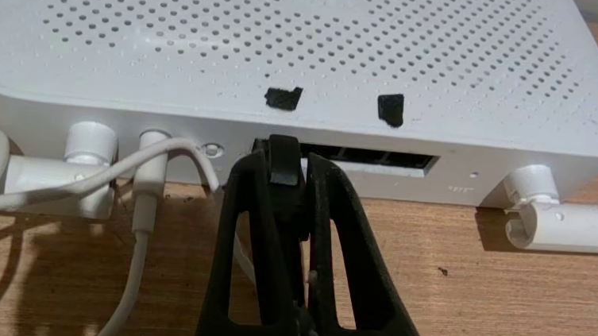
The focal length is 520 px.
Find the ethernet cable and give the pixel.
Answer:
[283,169]

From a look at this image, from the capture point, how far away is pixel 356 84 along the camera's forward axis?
159 mm

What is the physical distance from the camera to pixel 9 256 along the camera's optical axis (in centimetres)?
14.1

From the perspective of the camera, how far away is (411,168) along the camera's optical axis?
173mm

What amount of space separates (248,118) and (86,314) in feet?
0.233

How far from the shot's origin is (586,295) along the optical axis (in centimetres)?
17.7

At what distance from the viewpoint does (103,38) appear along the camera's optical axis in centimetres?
14.6

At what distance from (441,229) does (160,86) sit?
0.342 ft

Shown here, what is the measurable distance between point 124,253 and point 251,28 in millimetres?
79

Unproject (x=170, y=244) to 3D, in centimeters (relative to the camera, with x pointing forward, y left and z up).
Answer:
(15.5, 4.0, -2.4)

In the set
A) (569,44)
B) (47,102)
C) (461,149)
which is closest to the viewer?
(47,102)

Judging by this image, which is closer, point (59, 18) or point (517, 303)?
point (59, 18)

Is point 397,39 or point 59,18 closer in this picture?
point 59,18

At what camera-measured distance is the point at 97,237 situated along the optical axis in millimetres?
151

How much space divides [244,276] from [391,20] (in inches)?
3.80

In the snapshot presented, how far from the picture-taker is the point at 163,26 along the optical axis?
15.3 cm

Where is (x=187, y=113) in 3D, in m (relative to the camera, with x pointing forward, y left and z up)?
(0.141, 0.031, 0.014)

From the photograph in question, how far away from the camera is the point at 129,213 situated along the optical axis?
158 millimetres
